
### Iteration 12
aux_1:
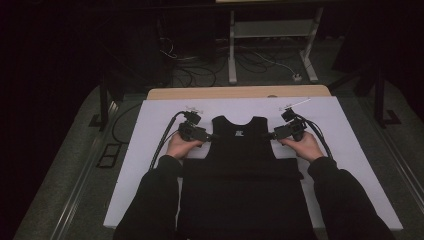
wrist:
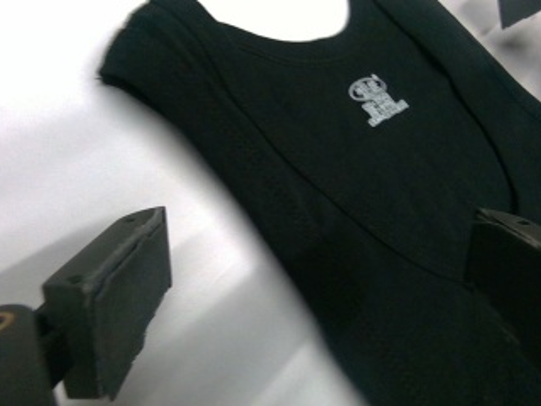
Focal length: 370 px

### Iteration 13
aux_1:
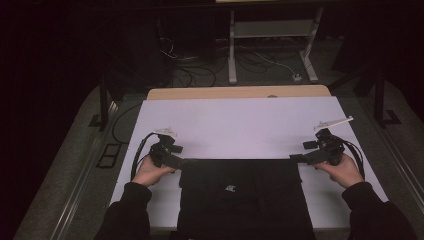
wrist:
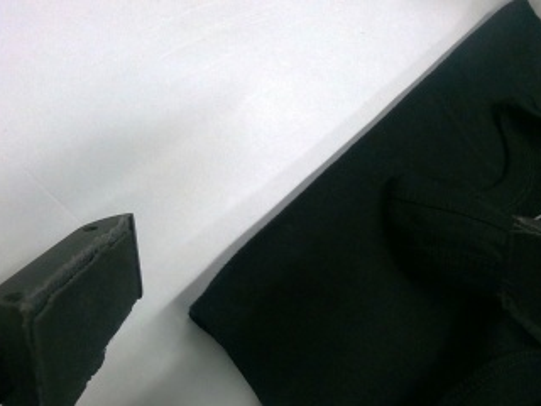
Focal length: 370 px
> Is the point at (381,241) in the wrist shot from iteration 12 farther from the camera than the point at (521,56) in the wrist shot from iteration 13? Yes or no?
No
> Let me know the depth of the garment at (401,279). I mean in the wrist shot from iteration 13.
15.4 centimetres
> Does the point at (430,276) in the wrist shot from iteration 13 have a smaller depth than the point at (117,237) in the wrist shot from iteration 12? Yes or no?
No
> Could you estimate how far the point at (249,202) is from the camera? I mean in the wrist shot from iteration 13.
15.4 centimetres
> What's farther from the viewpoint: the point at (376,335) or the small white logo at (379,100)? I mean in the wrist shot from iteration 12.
The small white logo at (379,100)
